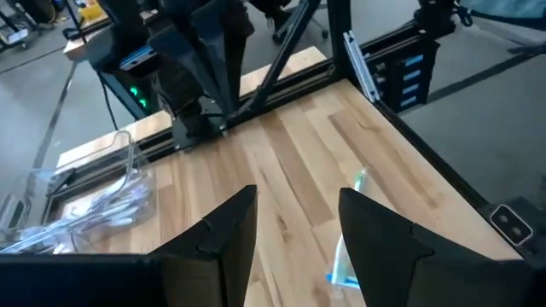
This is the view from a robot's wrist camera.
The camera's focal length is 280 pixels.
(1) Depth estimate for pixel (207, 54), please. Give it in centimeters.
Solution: 21.4 cm
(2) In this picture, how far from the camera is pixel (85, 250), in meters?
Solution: 0.524 m
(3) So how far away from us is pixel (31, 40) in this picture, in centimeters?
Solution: 450.1 cm
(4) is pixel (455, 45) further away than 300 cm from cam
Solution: No
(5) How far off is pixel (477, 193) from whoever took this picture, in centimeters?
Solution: 40.3 cm
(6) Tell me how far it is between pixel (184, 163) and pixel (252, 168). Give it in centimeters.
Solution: 16.6 cm
